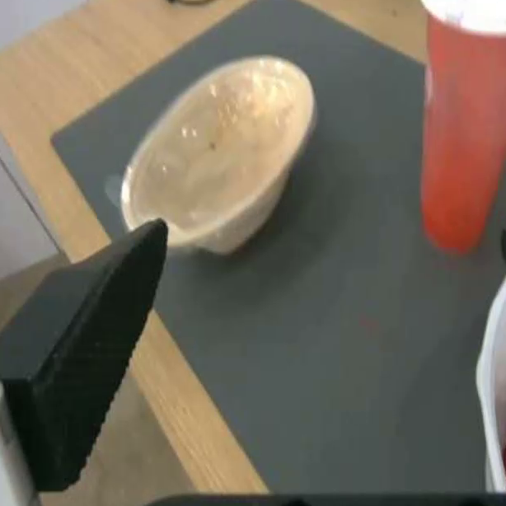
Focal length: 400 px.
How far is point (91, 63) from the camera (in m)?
0.624
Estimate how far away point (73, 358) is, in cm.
8.0
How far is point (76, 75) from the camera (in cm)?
60.9
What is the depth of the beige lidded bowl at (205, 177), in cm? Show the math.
Actual size ≈ 20.5 cm
Edge pixels: (172, 246), (265, 55)
Size in pixels = √((265 − 172)² + (246 − 55)²) = 212 px
Depth = focal length × actual size ÷ size in pixels = 400 × 20.5 ÷ 212 = 38.7 cm
